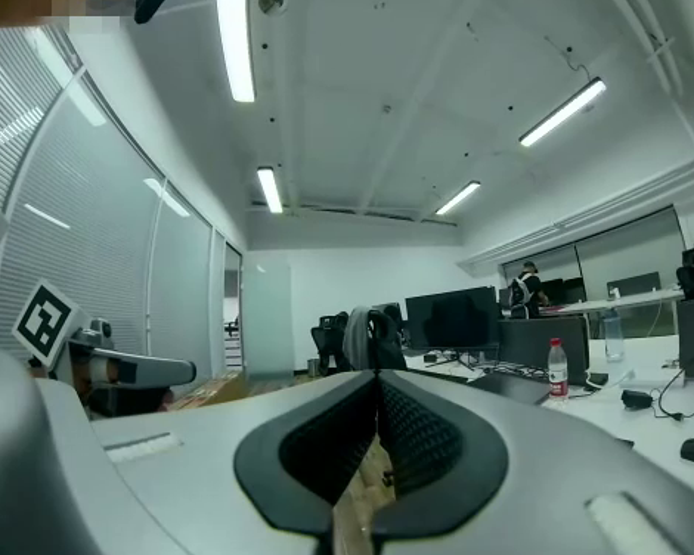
Compare point column 533, row 256 with point column 508, row 164: which one is closer to the camera?
I'd say point column 508, row 164.
Point column 210, row 140 — depth (meters)?
I'd estimate 2.38 m.
Point column 310, row 290: more than 6 m from the lens or not?
no
Is point column 477, row 102 nearer to the camera than point column 496, row 223, or the other way round?
Pretty sure it's point column 477, row 102.
